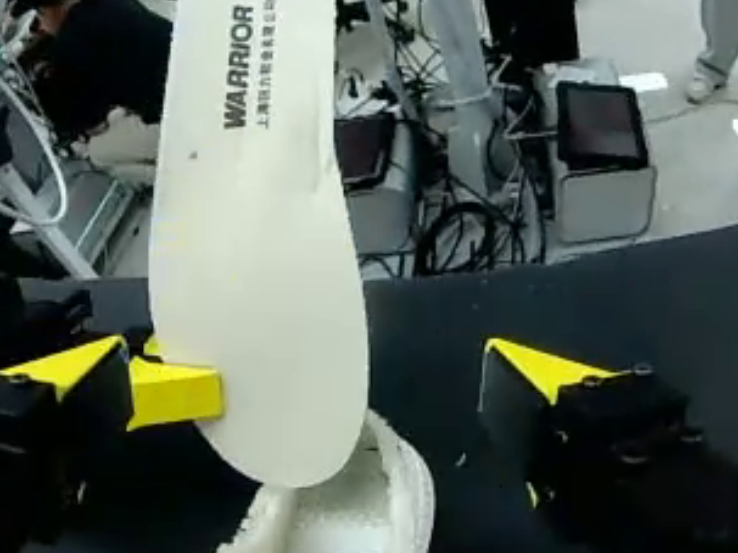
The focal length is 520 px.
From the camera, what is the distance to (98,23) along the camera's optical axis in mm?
1322

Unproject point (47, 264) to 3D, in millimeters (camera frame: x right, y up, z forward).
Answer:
(-1178, -4, 1650)

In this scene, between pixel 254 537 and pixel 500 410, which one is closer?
pixel 500 410

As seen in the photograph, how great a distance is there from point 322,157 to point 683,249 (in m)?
0.268

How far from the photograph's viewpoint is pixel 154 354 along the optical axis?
203 millimetres

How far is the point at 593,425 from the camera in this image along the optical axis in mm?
73

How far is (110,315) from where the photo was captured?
0.424 m

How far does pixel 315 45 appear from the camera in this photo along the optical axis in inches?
7.37

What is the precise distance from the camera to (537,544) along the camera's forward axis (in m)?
0.234

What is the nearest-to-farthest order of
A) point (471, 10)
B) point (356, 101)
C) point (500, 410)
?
point (500, 410), point (471, 10), point (356, 101)

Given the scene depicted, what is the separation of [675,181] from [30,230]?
207.9cm

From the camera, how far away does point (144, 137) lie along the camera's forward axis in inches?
61.02

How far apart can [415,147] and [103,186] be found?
1244mm

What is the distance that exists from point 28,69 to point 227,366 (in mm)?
1846

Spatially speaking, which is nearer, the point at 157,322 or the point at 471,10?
the point at 157,322

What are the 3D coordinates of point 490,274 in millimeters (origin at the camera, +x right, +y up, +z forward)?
(84, 0, 353)

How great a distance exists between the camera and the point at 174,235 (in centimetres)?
19.2

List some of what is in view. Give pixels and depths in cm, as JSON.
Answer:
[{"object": "insole", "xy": [259, 237], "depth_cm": 19.2}]
